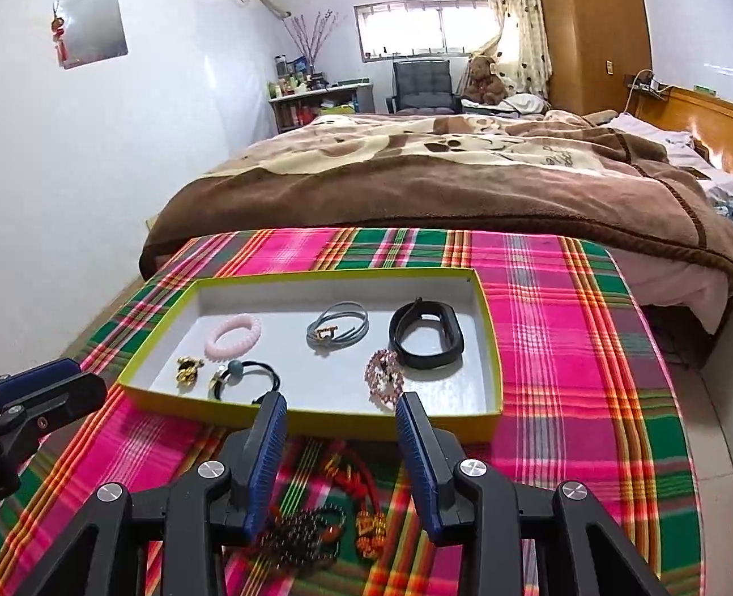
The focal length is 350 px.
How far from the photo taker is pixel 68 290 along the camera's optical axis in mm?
1062

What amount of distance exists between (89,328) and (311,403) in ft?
4.883

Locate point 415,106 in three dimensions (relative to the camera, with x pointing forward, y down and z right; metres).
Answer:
(2.349, -1.449, 0.394)

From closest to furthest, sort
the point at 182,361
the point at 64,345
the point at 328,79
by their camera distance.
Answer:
the point at 182,361, the point at 64,345, the point at 328,79

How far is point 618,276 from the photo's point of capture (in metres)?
0.313

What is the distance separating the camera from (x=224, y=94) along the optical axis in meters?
1.876

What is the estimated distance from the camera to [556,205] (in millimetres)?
640

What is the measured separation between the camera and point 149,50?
121.4 centimetres

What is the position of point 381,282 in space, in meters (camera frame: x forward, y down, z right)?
(0.311, -0.013, 0.013)

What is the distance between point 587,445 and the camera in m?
0.176

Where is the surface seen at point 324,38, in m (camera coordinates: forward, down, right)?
(2.361, -2.222, -0.300)

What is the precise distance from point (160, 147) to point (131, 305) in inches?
61.41

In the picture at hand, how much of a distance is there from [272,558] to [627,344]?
30.8 cm

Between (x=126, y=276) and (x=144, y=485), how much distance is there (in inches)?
61.53

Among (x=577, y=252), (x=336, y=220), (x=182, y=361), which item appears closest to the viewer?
(x=182, y=361)

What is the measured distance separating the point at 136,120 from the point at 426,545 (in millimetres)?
1911

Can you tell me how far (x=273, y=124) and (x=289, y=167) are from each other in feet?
6.415

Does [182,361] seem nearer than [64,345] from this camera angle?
Yes

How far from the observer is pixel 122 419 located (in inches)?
9.00

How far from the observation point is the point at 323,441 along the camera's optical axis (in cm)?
20.9

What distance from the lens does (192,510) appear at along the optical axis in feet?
0.188

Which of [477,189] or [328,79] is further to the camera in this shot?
[328,79]

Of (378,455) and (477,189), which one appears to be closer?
(378,455)
